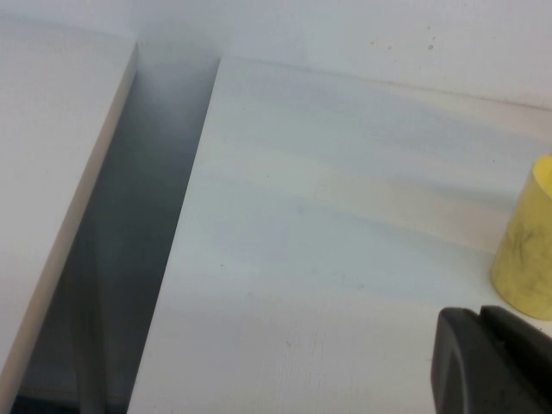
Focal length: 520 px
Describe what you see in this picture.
A yellow, cup-like object stands at the right edge of a white tabletop, with dark gripper fingers at the lower right, and another pale surface lies across a gap on the left.

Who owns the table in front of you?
I can't tell who owns it from this photo.

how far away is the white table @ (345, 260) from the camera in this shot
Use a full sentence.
The z-distance from the camera to the white table @ (345, 260) is 14.5 inches.

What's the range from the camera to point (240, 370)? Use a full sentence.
Measured from the camera, point (240, 370) is 11.3 inches away.

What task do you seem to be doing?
Possibly reaching for a yellow cup-like object

